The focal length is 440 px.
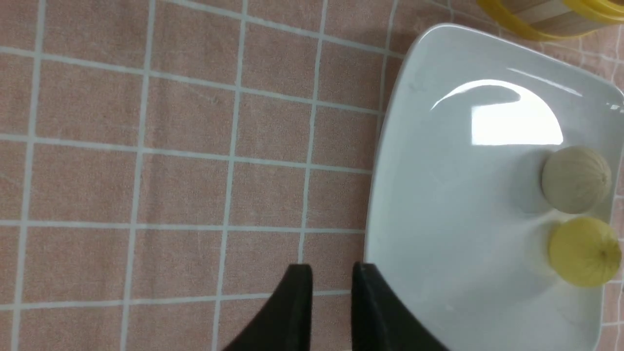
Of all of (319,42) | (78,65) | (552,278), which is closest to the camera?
(78,65)

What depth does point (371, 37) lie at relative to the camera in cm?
28.8

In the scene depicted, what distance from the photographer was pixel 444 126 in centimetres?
30.7

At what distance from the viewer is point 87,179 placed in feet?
0.727

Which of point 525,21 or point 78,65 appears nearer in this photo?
point 78,65

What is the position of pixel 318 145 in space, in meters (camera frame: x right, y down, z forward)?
(0.002, -0.023, 0.276)

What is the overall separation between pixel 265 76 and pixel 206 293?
130 millimetres

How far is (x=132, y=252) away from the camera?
0.232 metres

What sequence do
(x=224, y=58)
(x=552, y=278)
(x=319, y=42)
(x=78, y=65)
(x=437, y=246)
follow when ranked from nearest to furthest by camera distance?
(x=78, y=65), (x=224, y=58), (x=319, y=42), (x=437, y=246), (x=552, y=278)

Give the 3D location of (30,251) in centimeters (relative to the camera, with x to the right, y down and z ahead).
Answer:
(-13.6, 3.4, 21.3)

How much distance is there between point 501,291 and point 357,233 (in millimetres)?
134

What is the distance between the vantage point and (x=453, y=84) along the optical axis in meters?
0.307

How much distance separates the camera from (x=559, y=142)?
1.190 ft

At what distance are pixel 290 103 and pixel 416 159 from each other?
9.5 cm

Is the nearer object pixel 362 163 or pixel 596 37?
pixel 362 163

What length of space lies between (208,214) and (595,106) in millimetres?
321

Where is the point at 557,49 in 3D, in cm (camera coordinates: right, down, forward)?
(20.3, -10.9, 36.9)

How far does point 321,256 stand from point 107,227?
0.126 metres

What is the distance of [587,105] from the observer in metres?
0.362

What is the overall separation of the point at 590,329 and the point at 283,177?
11.71 inches

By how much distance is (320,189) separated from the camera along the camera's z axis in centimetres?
27.9

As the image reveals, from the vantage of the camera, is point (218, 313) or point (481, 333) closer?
point (218, 313)

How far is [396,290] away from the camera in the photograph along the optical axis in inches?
11.68
